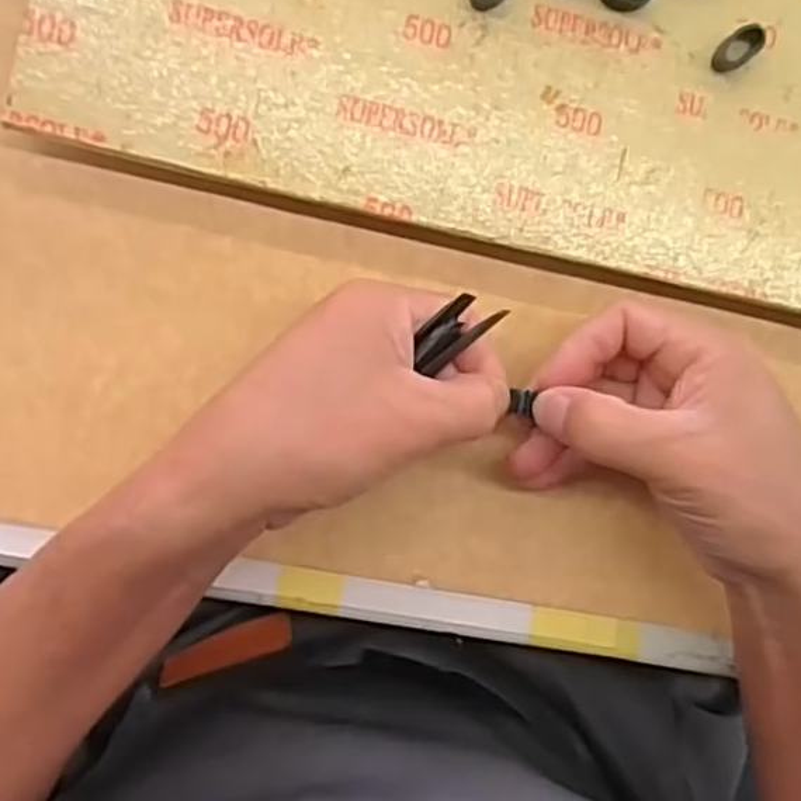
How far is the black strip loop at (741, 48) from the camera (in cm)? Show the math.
Endpoints: (712, 70), (764, 27)
Physical size ~ 2.7 cm
Size in the image = sqrt((764 - 712)**2 + (70 - 27)**2) = 67 px
Focal length ~ 850 px
Distance from the camera = focal length * physical size / size in the image = 850 * 2.7 / 67 = 34.3 cm
